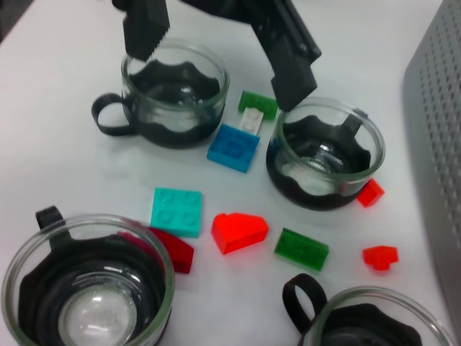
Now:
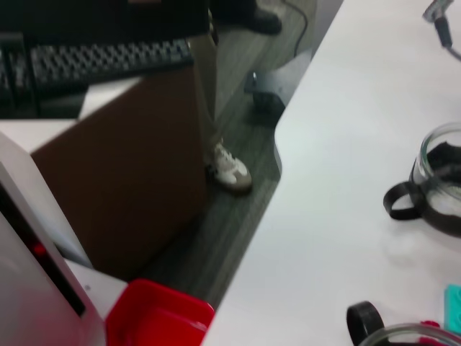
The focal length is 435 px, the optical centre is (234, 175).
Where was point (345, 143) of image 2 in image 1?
[72, 69]
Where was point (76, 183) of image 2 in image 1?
out of view
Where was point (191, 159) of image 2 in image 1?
out of view
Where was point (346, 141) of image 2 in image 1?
[73, 67]
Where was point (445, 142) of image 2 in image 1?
[155, 60]
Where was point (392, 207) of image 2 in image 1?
[113, 127]
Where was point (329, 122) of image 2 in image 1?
[57, 49]
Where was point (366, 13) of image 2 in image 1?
out of view
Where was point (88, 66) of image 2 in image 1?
out of view
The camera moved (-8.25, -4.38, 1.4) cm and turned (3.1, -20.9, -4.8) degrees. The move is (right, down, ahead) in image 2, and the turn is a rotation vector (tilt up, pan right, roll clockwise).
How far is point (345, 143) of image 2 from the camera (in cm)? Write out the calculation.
Match in image 1: (72, 69)
Lens distortion: small
Corrected for the turn = (72, 69) rotated by (-3.1, 20.9, 4.8) degrees = (246, 94)
Parallax in x = 246 - 345 = -99 px
Pixels from centre = 246 - 234 = 12 px
Depth = (focal length * move right - pixels from centre * move ahead) / parallax = (435 * (-8.25) - 12 * 1.4) / (-99) = (-3588.75 - 16.8) / (-99) = -3605.55 / (-99) = 36.4 cm
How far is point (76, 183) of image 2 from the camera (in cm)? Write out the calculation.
Match in image 1: out of view, so can't triangulate
Estimated depth: about 80.1 cm
